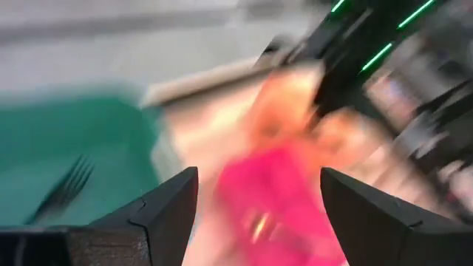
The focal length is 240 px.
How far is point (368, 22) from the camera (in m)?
0.28
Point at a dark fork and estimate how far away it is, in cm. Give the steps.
Position in the image: (63, 188)
Edges: (52, 187), (70, 202)
Size in the image = √((70 − 52)² + (202 − 187)²) = 23 px
Real size ≈ 2.7 cm
Depth = focal length × real size ÷ size in the image = 240 × 2.7 ÷ 23 = 28.2 cm
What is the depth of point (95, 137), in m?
0.29
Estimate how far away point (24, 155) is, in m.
0.26
